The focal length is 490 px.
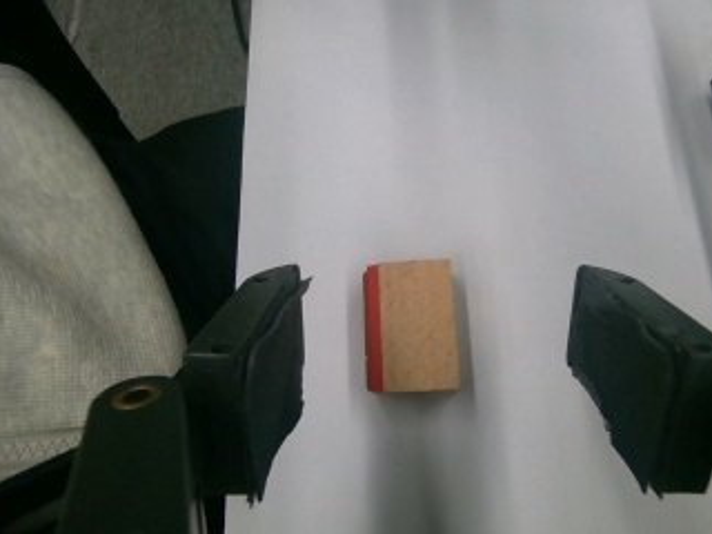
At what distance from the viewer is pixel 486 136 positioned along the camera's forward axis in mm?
155

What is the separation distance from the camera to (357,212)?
0.16 m

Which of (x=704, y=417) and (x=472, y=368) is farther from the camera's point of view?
(x=472, y=368)

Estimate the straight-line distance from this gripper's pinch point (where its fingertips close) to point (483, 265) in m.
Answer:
0.04

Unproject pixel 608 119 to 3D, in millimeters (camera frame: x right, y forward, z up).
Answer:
(81, 149, 48)

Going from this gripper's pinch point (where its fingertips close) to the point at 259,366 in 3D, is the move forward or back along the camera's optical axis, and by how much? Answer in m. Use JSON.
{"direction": "back", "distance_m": 0.039}

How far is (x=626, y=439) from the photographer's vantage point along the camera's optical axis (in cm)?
7.4

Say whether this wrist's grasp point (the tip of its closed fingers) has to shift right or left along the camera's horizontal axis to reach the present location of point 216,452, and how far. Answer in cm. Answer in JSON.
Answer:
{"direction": "left", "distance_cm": 3.8}

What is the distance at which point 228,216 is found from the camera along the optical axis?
0.896 feet

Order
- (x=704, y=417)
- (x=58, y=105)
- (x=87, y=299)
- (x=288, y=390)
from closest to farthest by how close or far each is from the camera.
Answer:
(x=704, y=417), (x=288, y=390), (x=87, y=299), (x=58, y=105)

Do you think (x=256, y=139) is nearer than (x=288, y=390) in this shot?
No

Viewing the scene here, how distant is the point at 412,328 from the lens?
128 mm

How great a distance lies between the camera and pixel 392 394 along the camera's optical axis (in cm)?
14.0

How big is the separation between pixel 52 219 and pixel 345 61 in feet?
0.47

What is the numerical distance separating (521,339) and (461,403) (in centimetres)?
2.5

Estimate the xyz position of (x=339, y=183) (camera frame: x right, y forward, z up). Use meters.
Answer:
(-0.005, 0.160, 0.027)

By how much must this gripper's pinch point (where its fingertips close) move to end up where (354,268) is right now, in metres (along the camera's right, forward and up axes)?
(-0.019, 0.041, 0.006)

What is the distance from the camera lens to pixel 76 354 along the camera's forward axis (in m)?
0.18

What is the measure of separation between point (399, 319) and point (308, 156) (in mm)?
68

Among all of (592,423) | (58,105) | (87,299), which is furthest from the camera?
(58,105)

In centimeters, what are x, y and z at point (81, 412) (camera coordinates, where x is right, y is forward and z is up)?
(-9.5, 17.7, -5.1)

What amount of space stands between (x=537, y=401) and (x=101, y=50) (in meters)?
1.19

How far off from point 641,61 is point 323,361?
0.467 ft

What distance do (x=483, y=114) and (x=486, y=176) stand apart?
22mm

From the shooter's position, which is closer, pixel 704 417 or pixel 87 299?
pixel 704 417

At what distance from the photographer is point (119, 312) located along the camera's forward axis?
0.667 ft

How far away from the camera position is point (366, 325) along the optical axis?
0.14m
